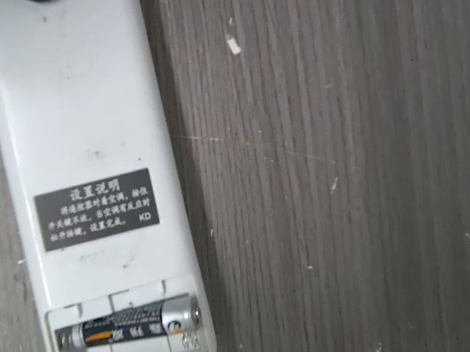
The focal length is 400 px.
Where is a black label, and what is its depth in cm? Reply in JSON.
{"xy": [96, 209], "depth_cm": 12.9}
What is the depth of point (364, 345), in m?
0.154
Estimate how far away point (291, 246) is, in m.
0.152
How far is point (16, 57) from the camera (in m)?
0.128
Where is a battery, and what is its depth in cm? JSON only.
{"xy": [164, 316], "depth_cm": 13.1}
